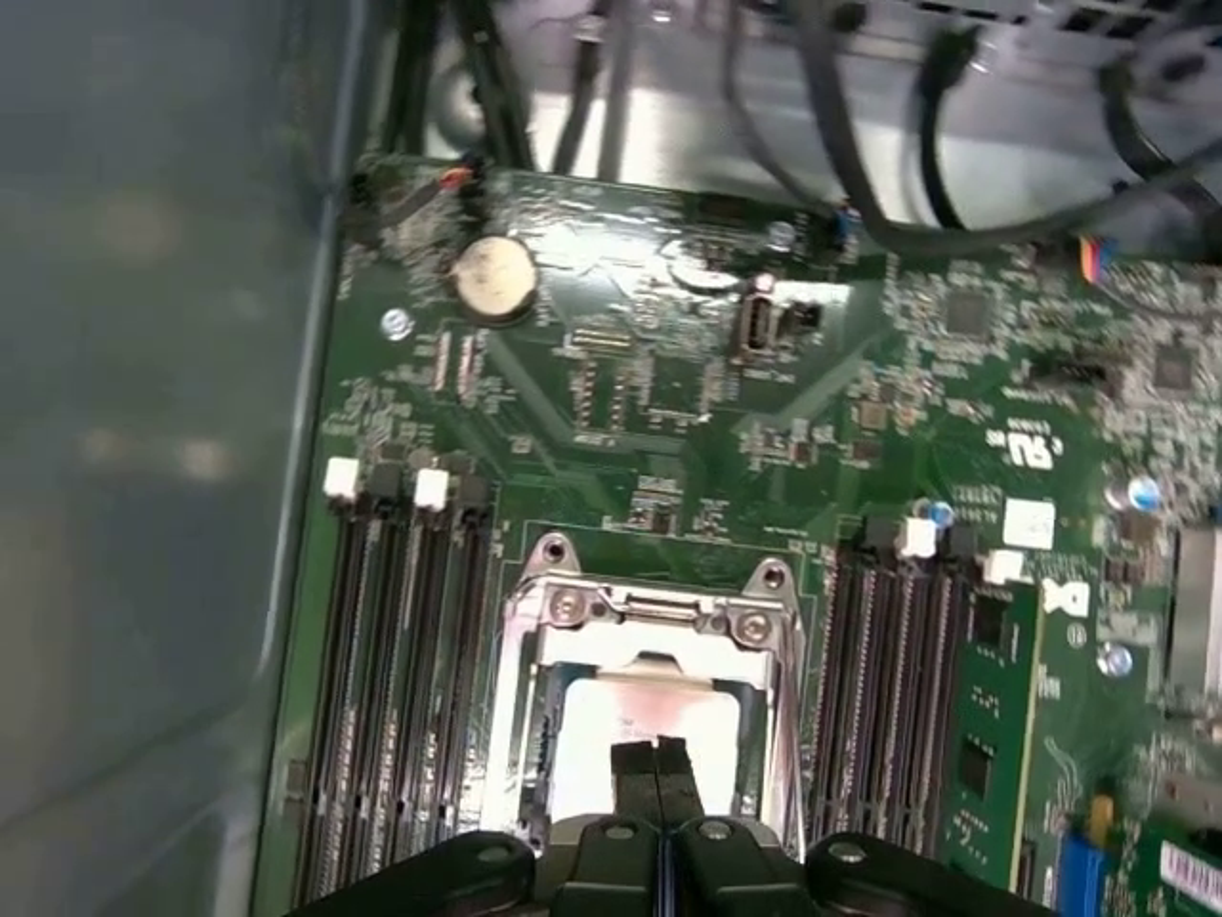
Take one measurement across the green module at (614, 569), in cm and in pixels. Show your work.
Real size: about 22.6 cm
Edges: (305, 535), (1174, 631)
Apparent size = sqrt((1174 - 305)^2 + (631 - 535)^2) = 874 px
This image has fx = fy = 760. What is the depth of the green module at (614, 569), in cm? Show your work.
Distance = focal length * real size / apparent size = 760 * 22.6 / 874 = 19.7 cm
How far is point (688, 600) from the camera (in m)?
0.186
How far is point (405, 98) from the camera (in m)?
0.209
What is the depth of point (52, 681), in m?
0.104
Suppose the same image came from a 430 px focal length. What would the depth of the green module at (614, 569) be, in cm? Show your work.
Distance = focal length * real size / apparent size = 430 * 22.6 / 874 = 11.1 cm
